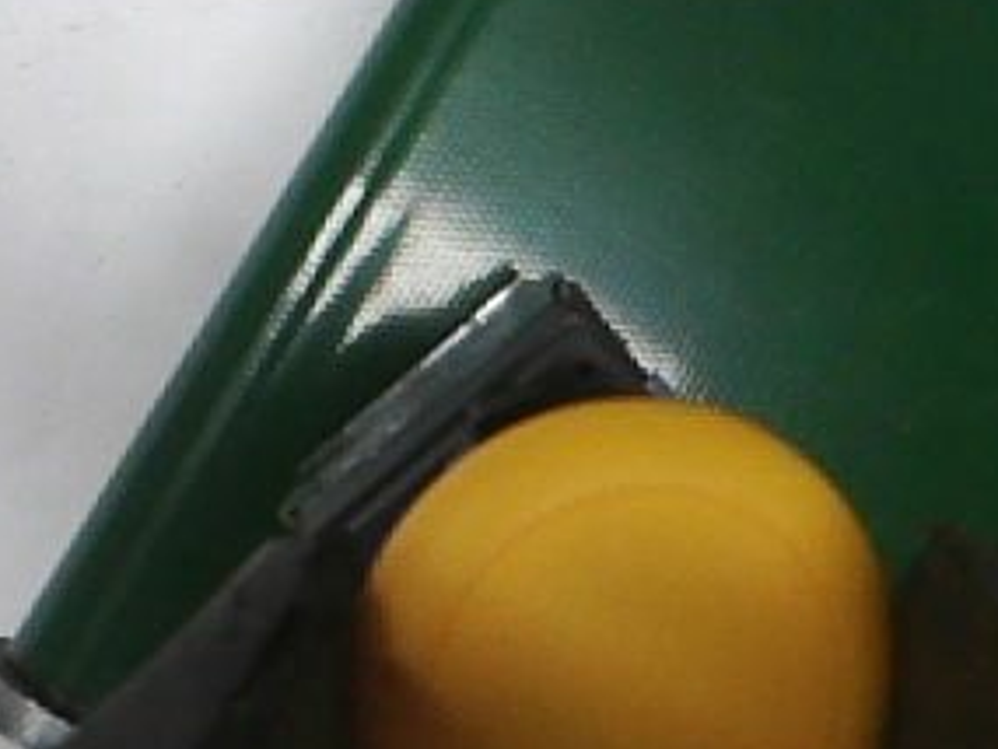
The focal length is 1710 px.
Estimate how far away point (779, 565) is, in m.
0.123
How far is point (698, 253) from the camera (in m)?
0.198
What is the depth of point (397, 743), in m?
0.122
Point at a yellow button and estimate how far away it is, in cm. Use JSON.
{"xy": [625, 614], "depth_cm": 12.1}
